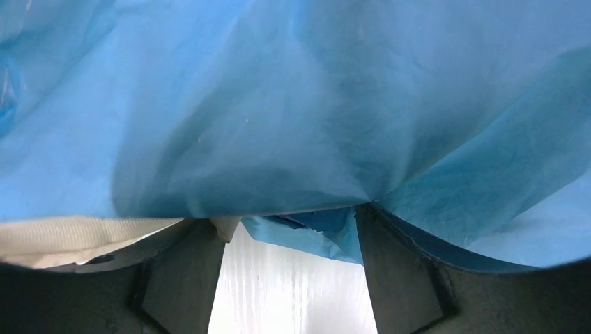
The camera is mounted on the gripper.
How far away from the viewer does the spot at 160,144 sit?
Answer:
5.2 inches
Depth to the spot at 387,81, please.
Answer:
5.1 inches
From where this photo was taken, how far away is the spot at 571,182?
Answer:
5.6 inches
